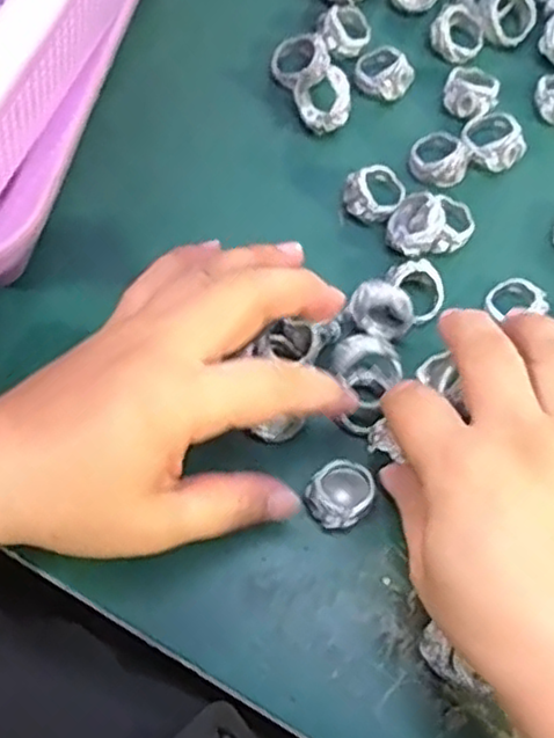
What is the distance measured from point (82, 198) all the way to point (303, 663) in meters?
0.228

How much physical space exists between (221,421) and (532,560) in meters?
0.105

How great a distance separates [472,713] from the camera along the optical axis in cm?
28.3

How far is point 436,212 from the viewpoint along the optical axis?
13.31 inches

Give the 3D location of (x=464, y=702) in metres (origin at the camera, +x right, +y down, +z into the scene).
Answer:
(0.072, 0.129, 0.284)

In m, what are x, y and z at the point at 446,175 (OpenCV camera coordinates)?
(0.078, -0.089, 0.362)

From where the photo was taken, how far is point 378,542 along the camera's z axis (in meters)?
0.309

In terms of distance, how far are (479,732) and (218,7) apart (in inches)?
14.24

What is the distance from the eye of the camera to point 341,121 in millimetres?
368

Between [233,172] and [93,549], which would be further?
[233,172]

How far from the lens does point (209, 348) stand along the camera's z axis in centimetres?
25.7

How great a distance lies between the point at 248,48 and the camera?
400 mm

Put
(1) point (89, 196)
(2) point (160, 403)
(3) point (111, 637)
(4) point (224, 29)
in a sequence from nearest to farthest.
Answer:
(2) point (160, 403) < (3) point (111, 637) < (1) point (89, 196) < (4) point (224, 29)

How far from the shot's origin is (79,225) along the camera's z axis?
0.356 metres

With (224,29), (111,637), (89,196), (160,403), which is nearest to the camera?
(160,403)

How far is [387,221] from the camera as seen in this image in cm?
35.5

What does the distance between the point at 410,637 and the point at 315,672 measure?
40 mm

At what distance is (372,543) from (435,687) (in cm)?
6.0

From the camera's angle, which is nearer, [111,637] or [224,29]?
[111,637]

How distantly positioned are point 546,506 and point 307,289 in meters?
0.112

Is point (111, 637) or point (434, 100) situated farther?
point (434, 100)

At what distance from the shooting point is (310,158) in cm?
37.5

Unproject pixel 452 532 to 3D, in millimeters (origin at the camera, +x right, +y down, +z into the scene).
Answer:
(53, 50, 229)
